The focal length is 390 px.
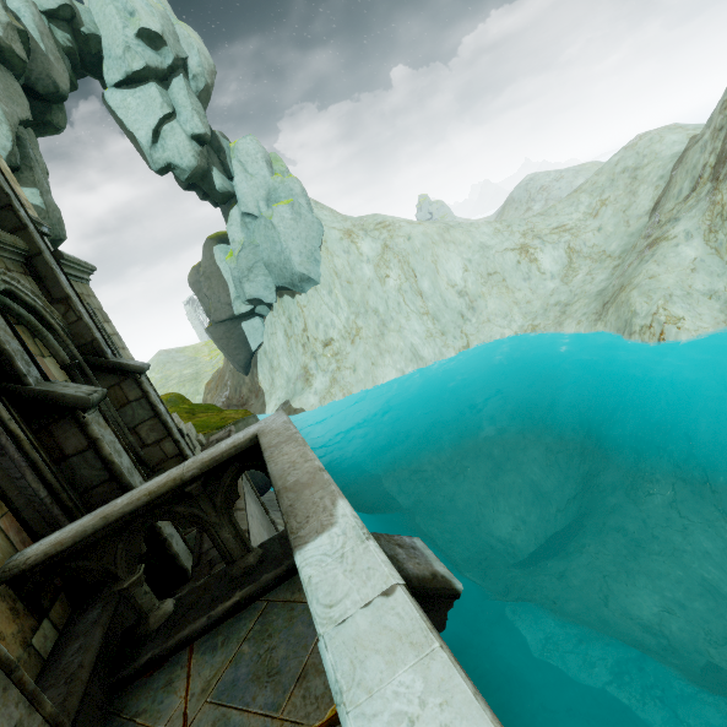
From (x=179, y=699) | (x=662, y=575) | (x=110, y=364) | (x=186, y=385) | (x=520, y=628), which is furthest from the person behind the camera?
(x=186, y=385)

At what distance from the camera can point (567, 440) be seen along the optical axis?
2033 centimetres

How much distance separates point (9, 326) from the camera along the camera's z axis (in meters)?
4.38

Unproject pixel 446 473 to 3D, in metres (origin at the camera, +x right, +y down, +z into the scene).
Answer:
(4.81, 6.41, 23.07)

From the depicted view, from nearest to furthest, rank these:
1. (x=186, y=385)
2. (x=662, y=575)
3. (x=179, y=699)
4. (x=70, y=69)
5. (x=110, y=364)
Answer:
1. (x=179, y=699)
2. (x=110, y=364)
3. (x=662, y=575)
4. (x=70, y=69)
5. (x=186, y=385)

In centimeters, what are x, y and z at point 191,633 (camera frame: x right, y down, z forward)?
(-163, 254, 369)

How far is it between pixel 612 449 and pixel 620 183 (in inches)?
646

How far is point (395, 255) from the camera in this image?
91.1 feet

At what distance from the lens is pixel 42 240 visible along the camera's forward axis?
694cm

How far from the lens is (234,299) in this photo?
3087 cm

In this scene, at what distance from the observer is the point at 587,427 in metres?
19.5

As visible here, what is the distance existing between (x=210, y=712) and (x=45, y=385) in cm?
369

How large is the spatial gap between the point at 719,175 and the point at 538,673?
20505mm

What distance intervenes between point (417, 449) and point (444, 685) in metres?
24.1

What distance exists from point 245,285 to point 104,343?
23513 millimetres

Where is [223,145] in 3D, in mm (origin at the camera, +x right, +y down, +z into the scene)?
(-9832, -15306, 27040)

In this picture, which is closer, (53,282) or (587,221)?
(53,282)

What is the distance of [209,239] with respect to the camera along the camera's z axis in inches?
1217

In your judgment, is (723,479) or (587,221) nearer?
(723,479)

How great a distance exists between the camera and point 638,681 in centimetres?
986

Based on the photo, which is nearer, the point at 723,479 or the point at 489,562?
the point at 723,479

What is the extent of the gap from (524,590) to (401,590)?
16219 mm

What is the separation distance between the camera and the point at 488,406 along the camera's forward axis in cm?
2418
